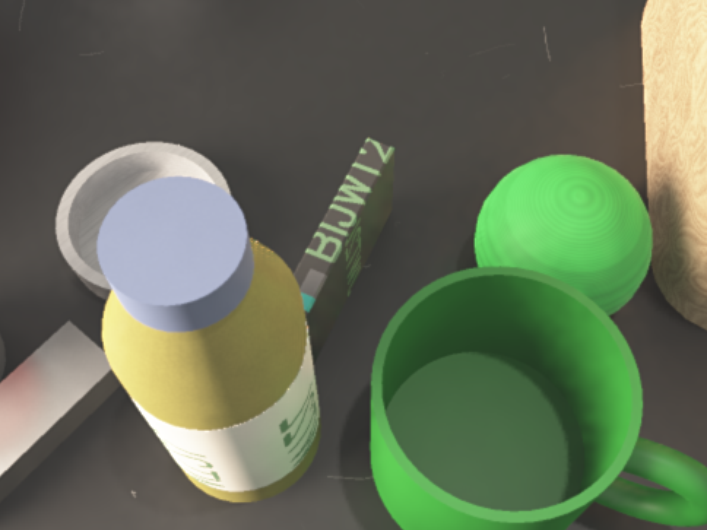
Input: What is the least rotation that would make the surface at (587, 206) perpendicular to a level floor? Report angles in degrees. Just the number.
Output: 81
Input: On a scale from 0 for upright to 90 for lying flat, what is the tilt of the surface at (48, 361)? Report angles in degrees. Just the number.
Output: 90
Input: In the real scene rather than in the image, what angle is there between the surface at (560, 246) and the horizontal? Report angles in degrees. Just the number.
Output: 36
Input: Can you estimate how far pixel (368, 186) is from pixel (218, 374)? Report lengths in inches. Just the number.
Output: 4.3
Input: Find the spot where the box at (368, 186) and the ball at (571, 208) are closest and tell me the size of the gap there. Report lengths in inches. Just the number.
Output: 1.3
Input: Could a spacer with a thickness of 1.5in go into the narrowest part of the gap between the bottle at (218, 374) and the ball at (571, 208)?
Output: Yep
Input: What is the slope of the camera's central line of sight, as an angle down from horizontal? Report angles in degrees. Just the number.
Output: 62
